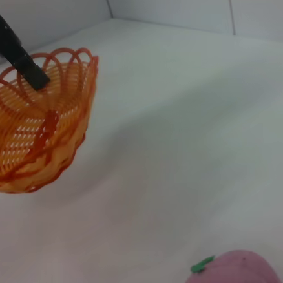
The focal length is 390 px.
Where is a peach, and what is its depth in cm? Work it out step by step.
Pixel: (236, 268)
Opposite edges: (192, 266), (270, 266)
Apparent size = 270 − 192 = 78 px
Actual size ≈ 4.2 cm
Distance = focal length × actual size / apparent size = 390 × 4.2 / 78 = 21.0 cm
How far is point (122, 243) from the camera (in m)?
0.301
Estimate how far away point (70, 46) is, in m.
0.814
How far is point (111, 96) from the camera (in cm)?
54.7
